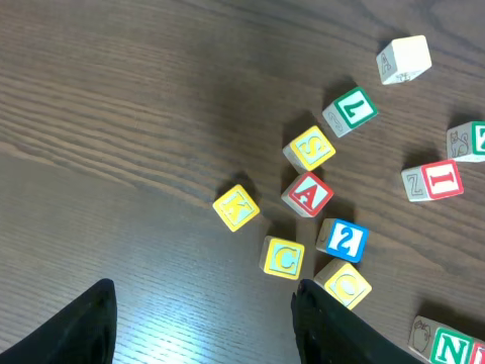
[request] how far in front of the tool tip is the yellow cube at (338,278), along the approach
Measure in cm. A rough figure will do. Leave out the unit.
[reply] 14
[request] how far in front of the tool tip is the block at (404,62), along the approach
Measure in cm. A rough figure will do. Leave out the unit.
[reply] 23
[request] From the wrist cam's point of view, where is the block at (404,62) relative to the gripper's aim, horizontally and vertically, in cm? A rough figure will do. Leave out the unit. Use signs: + is left and down.
[reply] [-18, -4]
[request] In this wrist-cam shot, is the yellow cube at (338,278) on the left or the right side of the fingers?
[reply] right
